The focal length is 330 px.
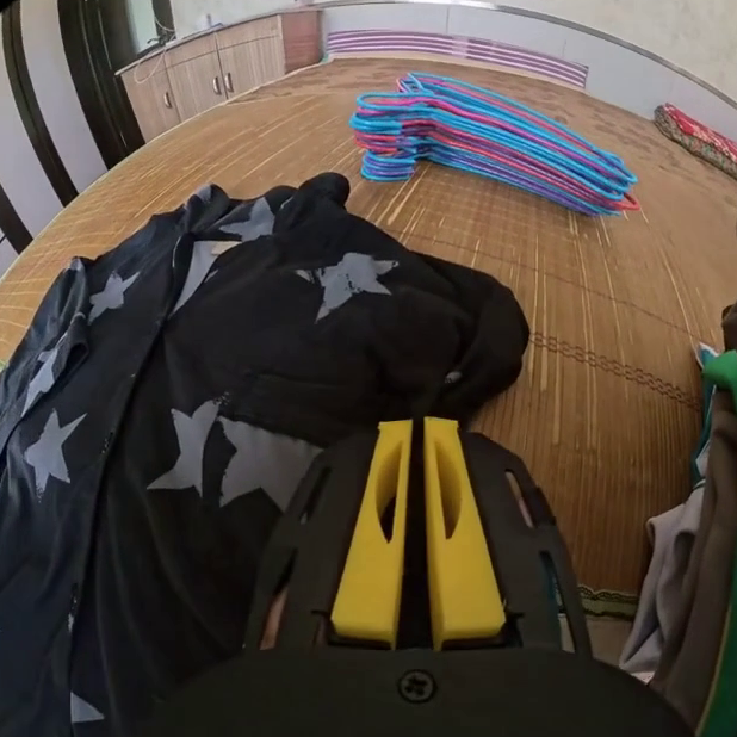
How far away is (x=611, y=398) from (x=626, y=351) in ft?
0.21

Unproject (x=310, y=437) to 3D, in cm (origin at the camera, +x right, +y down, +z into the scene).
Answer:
(-3.5, 3.9, 19.4)

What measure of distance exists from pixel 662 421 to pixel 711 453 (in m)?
0.10

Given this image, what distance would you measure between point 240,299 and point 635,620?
38.0cm

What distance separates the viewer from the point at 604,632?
0.432 feet

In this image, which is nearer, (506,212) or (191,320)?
(191,320)

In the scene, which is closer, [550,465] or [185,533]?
[185,533]

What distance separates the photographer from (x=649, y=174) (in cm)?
56.0

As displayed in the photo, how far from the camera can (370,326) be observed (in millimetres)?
238

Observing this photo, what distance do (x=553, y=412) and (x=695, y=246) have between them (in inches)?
20.26

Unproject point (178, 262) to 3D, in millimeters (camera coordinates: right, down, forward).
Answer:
(-192, -111, 309)

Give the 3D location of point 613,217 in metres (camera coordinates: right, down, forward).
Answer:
(0.352, -0.246, 0.395)

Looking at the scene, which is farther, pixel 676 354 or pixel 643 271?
pixel 643 271

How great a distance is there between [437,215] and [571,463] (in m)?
0.30

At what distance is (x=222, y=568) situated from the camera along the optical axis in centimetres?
16.0

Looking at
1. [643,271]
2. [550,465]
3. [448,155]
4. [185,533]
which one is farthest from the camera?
[448,155]

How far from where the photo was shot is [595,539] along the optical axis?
16.5cm

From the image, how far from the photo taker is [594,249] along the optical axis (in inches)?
13.33

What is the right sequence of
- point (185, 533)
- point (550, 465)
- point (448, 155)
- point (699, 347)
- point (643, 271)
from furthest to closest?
point (448, 155)
point (643, 271)
point (699, 347)
point (550, 465)
point (185, 533)

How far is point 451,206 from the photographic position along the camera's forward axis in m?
0.38

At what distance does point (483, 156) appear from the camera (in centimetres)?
39.6

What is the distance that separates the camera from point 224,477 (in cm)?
18.9

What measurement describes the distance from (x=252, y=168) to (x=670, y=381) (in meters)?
0.63
